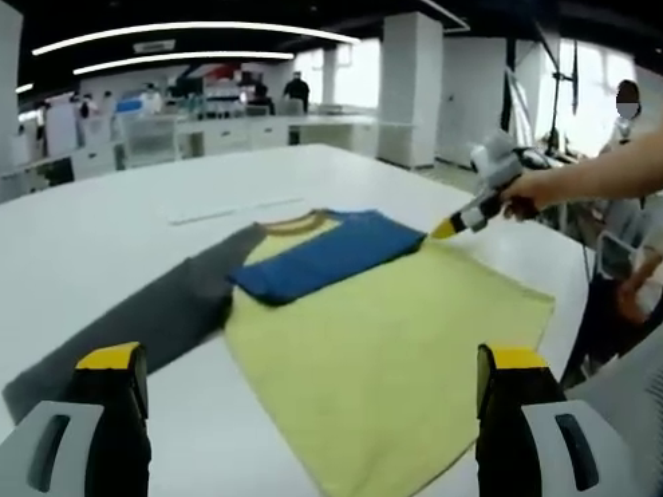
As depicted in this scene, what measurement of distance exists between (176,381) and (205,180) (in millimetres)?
624

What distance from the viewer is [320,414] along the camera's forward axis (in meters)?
0.196

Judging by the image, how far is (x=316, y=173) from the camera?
0.806 m

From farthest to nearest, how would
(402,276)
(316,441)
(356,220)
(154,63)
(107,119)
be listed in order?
(154,63), (107,119), (356,220), (402,276), (316,441)

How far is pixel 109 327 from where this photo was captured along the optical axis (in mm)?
232

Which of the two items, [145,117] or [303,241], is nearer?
[303,241]

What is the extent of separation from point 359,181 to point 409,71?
412.0cm

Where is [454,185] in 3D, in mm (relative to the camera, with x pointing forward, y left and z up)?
(3648, -1734, 848)

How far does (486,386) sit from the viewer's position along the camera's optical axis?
8.0cm

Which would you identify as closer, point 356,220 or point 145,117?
point 356,220

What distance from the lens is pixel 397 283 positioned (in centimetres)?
35.8

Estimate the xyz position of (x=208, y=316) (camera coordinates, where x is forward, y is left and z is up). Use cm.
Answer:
(27.1, 12.7, -7.3)

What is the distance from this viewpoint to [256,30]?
4669 millimetres

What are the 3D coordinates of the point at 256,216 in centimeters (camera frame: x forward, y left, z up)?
(51.9, 14.0, 6.0)

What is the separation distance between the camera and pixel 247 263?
1.216ft

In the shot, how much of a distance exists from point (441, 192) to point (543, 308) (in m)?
0.479

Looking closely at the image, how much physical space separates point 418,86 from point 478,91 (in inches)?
48.32

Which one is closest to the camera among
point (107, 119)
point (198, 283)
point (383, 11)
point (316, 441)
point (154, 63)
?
point (316, 441)

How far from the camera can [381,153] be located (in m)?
4.400

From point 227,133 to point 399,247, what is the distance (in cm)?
223.7

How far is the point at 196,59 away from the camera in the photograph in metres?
5.036

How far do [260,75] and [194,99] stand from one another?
1.492 meters

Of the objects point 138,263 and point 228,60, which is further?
point 228,60
